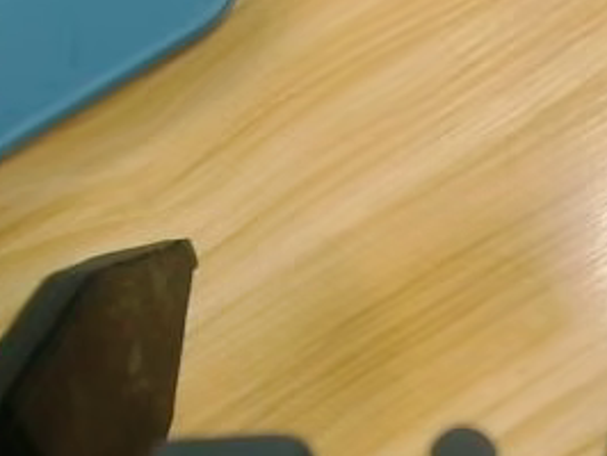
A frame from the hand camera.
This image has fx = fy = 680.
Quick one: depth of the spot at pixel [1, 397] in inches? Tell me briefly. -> The spot at pixel [1, 397] sits 3.1 inches from the camera.
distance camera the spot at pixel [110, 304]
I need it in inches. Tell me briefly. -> From the viewpoint of this photo, the spot at pixel [110, 304] is 4.0 inches away.
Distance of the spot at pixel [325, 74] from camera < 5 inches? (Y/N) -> N
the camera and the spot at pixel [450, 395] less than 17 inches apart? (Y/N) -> Y
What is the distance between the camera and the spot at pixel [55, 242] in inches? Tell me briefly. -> The camera is separated from the spot at pixel [55, 242] by 10.3 inches.
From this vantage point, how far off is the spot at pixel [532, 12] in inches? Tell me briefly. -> The z-distance from the camera to the spot at pixel [532, 12] is 9.7 inches.
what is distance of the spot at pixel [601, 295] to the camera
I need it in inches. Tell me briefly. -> The distance between the lens and the spot at pixel [601, 295] is 9.1 inches.
